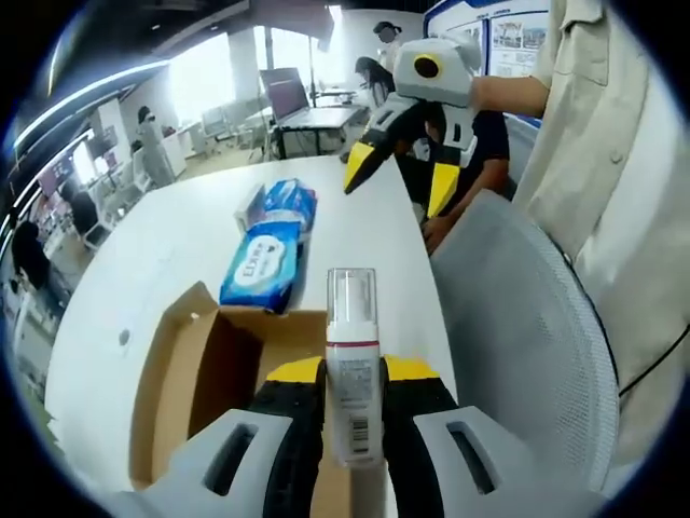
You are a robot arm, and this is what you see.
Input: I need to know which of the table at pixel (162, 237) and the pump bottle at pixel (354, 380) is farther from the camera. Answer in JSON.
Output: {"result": "table"}
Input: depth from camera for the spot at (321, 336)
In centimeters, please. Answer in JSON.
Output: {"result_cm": 26}
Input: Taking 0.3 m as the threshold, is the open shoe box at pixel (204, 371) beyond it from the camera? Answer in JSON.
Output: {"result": false}
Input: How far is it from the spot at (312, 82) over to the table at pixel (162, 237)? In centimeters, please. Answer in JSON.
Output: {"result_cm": 169}
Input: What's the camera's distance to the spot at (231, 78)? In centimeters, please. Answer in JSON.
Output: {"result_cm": 302}
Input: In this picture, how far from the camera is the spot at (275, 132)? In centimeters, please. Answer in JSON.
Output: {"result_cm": 76}
